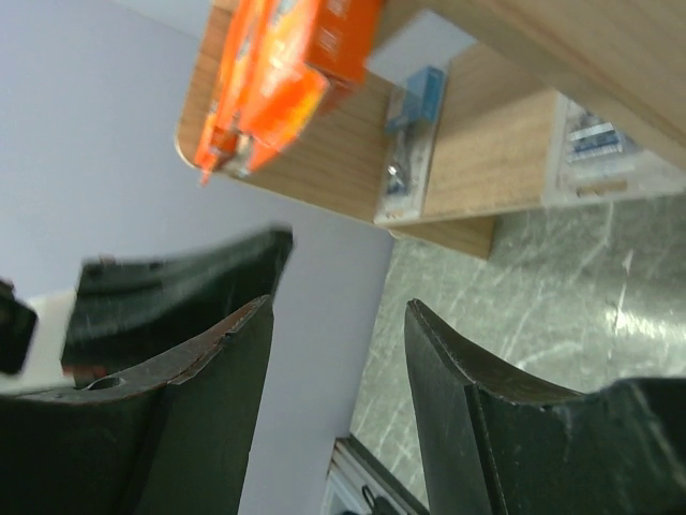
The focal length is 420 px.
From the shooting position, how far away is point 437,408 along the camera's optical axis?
89mm

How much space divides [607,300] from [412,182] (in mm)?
266

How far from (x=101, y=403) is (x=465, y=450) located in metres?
0.053

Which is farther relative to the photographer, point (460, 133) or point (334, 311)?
point (334, 311)

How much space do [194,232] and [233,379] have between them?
732mm

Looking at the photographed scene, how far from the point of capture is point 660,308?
0.435m

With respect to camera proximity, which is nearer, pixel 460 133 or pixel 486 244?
pixel 460 133

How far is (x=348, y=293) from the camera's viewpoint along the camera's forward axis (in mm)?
924

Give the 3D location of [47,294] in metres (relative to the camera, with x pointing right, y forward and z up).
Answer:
(-0.498, 0.685, -0.065)

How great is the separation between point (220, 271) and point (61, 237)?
62.6 centimetres

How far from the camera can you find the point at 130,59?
28.48 inches

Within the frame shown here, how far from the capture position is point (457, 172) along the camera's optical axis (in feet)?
1.448

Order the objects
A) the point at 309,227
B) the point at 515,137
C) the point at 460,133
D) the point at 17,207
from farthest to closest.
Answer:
the point at 309,227, the point at 17,207, the point at 460,133, the point at 515,137

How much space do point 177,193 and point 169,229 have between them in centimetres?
6.6

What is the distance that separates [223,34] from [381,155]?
24.1 cm

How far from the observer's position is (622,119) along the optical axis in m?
0.206

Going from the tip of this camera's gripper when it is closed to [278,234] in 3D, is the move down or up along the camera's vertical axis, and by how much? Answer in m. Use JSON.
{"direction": "up", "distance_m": 0.029}

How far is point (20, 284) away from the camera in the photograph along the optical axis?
0.668 meters

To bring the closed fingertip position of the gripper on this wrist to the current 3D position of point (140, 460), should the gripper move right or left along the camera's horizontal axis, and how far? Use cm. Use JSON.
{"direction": "left", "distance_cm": 2.5}

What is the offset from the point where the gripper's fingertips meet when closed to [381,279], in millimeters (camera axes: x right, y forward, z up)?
(73, 807, -36)

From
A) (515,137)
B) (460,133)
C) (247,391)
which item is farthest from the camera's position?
(460,133)

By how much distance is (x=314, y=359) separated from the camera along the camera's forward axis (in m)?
0.897

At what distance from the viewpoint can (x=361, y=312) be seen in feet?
3.083

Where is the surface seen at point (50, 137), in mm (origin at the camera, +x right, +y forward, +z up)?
(-489, 679, 191)

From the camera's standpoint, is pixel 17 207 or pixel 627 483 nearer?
pixel 627 483

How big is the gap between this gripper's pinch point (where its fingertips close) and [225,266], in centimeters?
9.3

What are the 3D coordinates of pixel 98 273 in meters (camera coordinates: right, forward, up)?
(-0.141, 0.233, -0.010)
